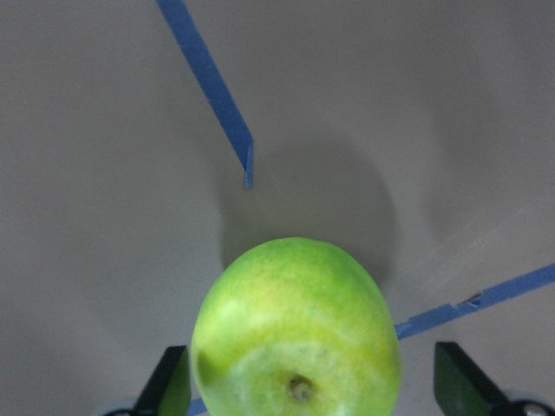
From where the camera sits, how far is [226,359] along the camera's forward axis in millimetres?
138

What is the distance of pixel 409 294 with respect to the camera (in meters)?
0.195

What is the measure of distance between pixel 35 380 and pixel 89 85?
6.66 inches

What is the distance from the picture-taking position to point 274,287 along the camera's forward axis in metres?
0.139

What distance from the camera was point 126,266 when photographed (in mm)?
198

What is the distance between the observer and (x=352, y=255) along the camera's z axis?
0.190m

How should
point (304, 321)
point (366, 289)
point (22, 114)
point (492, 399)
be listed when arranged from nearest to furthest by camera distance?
point (492, 399)
point (304, 321)
point (366, 289)
point (22, 114)

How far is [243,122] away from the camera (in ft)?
0.567

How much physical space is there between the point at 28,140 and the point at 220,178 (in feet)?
0.289

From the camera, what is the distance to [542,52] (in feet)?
0.518

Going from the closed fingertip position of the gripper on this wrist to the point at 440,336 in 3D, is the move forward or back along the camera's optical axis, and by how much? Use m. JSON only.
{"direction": "forward", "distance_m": 0.042}

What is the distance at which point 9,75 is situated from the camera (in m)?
0.171

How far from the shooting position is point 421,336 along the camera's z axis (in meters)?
0.202

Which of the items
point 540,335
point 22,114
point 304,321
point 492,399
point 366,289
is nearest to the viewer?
point 492,399

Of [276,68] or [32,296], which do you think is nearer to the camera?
[276,68]

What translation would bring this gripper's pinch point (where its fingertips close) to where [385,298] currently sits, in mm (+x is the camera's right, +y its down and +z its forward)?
(40, -13, 36)

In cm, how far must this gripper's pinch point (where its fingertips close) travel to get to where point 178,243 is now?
7.9

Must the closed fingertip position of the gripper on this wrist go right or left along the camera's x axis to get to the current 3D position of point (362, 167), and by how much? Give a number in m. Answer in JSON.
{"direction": "right", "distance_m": 0.025}

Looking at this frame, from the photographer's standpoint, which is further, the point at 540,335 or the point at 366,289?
the point at 540,335

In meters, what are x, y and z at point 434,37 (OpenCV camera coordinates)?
(0.061, -0.067, 0.158)

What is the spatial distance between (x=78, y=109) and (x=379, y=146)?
5.15 inches

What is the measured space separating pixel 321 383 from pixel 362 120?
4.10 inches

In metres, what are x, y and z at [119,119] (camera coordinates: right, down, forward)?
(-0.069, -0.039, 0.175)

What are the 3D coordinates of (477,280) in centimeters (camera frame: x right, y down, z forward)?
(9.4, 3.4, 19.1)

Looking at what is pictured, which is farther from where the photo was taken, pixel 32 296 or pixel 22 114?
pixel 32 296

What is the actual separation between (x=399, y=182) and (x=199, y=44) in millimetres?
102

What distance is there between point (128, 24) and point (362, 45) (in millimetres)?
94
